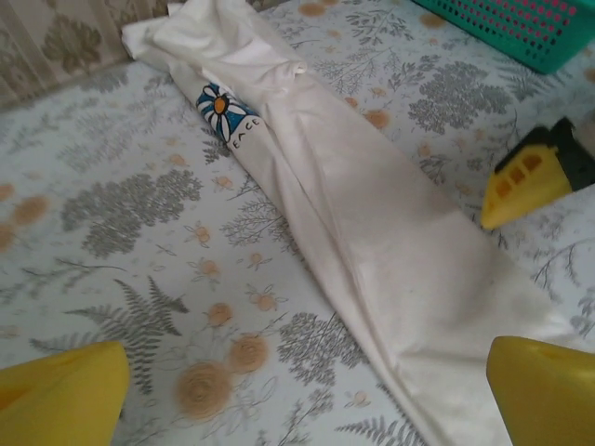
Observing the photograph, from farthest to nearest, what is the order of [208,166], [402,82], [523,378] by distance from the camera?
[402,82] → [208,166] → [523,378]

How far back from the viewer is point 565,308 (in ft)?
1.02

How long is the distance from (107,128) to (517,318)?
1.470ft

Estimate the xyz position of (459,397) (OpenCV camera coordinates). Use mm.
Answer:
(120, 131, 270)

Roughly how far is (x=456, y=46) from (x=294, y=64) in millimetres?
242

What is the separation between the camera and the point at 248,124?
1.207ft

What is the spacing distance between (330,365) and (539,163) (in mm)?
200

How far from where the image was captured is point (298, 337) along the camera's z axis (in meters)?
0.29

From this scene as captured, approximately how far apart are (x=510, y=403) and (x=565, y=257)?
32.1cm

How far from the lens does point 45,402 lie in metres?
0.07

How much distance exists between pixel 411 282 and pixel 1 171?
0.41m

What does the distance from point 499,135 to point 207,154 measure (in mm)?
334

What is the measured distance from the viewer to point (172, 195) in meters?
0.35

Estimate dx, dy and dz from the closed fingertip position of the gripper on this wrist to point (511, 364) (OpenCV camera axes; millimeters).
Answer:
(48, -1, -9)

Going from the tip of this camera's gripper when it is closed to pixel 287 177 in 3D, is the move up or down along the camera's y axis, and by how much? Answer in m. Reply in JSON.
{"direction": "up", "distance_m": 0.080}

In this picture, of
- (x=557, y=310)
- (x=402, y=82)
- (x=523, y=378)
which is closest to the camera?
(x=523, y=378)

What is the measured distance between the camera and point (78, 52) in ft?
1.46

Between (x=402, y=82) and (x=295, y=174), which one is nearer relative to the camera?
(x=295, y=174)

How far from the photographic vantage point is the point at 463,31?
52.9 centimetres

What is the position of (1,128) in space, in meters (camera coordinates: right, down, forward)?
(-0.326, -0.104, 0.391)

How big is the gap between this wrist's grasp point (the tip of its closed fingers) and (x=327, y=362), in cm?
20.0

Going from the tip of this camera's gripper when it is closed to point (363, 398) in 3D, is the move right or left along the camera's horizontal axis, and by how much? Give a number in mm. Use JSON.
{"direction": "right", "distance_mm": 44}

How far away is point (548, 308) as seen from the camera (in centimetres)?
30.9

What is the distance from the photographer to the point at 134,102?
0.42m

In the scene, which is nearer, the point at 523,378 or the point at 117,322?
the point at 523,378

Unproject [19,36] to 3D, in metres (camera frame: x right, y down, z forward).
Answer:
(-0.312, -0.208, 0.399)
